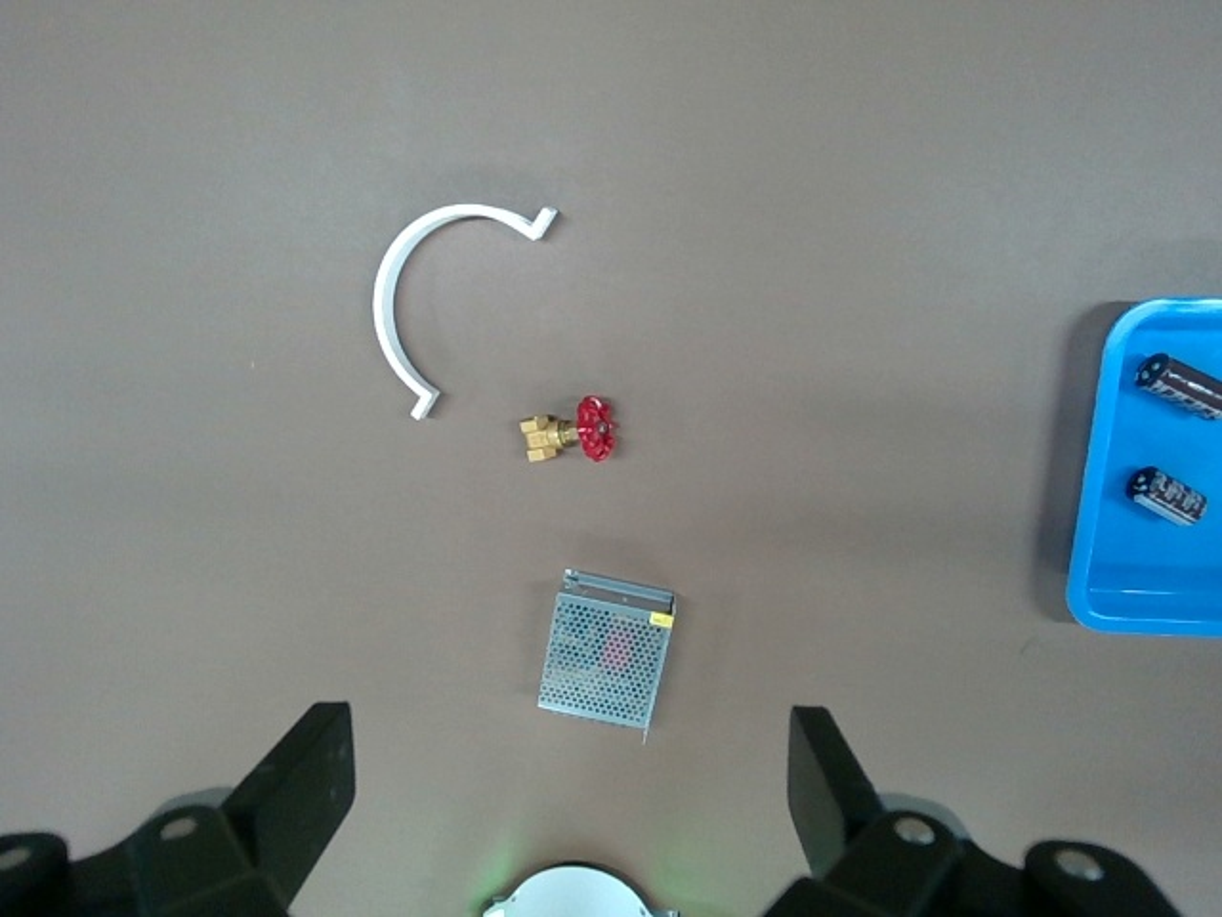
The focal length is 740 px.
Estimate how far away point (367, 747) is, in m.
0.705
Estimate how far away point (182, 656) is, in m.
0.697
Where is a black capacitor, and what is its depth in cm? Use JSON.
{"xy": [1173, 381], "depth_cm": 54.7}
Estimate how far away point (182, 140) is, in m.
0.592
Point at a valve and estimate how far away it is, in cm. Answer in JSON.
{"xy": [548, 434], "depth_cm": 59.9}
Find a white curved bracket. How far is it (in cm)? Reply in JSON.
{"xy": [464, 211], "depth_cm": 57.3}
